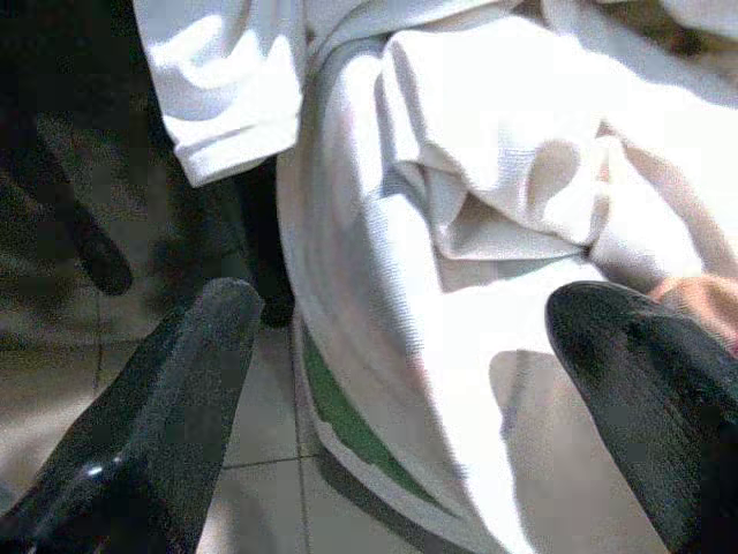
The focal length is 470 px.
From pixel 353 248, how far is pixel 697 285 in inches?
3.69

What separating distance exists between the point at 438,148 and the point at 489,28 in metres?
0.041

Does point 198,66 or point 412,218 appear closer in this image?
point 412,218

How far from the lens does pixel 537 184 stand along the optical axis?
113 millimetres

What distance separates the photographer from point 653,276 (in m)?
0.123

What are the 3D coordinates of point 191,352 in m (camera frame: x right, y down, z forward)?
(-0.027, 0.012, 0.070)

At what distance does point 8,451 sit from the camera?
63.0 cm

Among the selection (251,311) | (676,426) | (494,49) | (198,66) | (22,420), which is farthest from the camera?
(22,420)

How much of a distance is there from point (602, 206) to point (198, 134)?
12.2cm

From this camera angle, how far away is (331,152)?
14.9cm

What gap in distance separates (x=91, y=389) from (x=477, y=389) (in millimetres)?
714

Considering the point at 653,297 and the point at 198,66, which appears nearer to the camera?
the point at 653,297

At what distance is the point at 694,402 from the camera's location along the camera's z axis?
2.46 inches

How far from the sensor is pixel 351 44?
14.2 centimetres

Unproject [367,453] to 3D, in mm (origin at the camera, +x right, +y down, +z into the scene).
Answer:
(-1, 98, 250)

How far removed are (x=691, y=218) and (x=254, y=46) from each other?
0.441 ft

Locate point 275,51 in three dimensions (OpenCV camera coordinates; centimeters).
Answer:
(-3.0, -6.9, 14.5)

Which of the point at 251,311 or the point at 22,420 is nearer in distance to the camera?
the point at 251,311

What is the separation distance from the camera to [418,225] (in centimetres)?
11.8

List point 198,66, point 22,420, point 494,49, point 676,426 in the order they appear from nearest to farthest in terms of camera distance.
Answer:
1. point 676,426
2. point 494,49
3. point 198,66
4. point 22,420

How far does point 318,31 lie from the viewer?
14.4cm

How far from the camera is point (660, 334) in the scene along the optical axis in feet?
0.233

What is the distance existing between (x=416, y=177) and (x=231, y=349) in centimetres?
6.3
